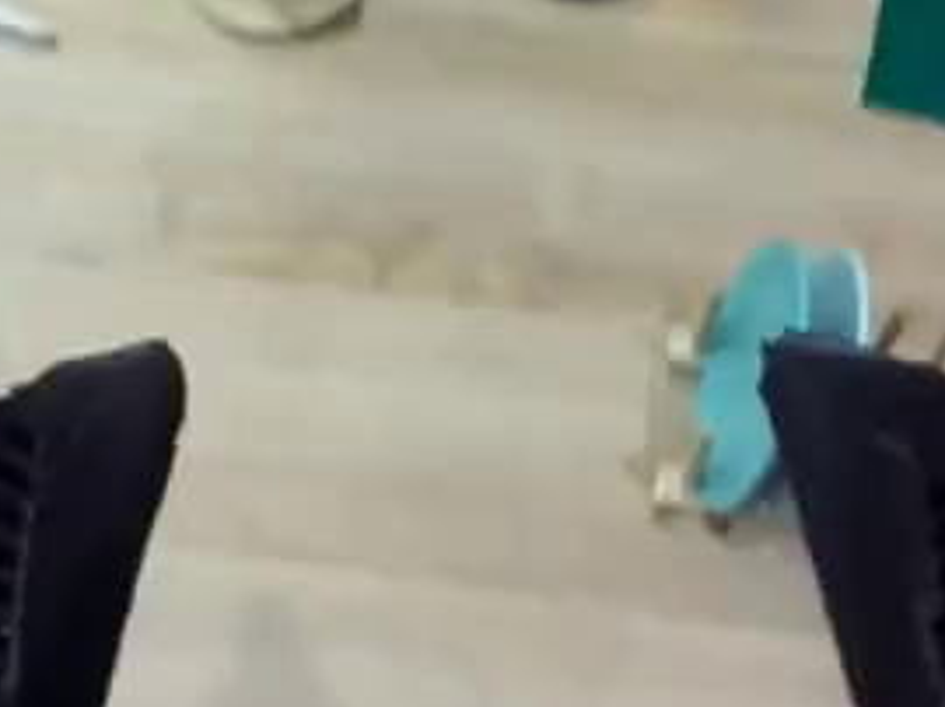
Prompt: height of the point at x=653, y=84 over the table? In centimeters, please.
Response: 0.0cm.

